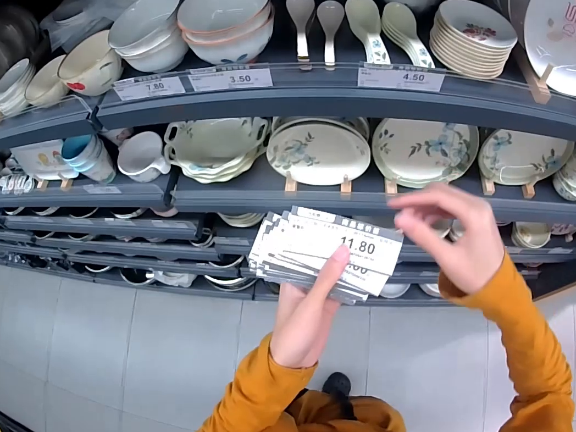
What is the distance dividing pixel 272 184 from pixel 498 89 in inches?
17.22

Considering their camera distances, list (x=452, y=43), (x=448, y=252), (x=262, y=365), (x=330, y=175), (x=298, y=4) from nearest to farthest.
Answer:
(x=448, y=252) < (x=262, y=365) < (x=452, y=43) < (x=298, y=4) < (x=330, y=175)

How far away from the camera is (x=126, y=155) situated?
683 millimetres

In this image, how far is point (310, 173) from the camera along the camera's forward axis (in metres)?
0.634

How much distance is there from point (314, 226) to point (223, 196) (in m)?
0.426

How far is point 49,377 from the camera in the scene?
155.1cm

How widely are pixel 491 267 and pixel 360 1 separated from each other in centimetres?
36.6

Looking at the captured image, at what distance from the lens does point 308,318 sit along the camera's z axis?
28.1 centimetres

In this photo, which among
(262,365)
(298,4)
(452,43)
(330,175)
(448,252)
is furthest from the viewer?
(330,175)

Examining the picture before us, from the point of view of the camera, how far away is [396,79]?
0.350 m

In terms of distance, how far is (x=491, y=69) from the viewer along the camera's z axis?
0.326m

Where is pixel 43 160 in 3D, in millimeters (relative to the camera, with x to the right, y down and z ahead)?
(-638, -152, 700)

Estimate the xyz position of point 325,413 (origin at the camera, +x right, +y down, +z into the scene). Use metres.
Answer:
(0.065, 0.349, 0.521)

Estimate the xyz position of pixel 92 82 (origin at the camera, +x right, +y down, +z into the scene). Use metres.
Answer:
(-0.274, -0.189, 0.388)

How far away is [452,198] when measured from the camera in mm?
257

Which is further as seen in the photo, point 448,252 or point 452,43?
point 452,43

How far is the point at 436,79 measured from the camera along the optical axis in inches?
13.38

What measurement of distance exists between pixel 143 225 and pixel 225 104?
0.440 meters

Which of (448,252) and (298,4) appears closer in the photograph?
(448,252)

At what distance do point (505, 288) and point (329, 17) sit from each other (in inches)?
15.74

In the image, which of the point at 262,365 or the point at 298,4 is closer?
the point at 262,365

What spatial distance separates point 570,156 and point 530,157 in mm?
92

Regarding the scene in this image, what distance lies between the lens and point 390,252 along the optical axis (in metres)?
0.282
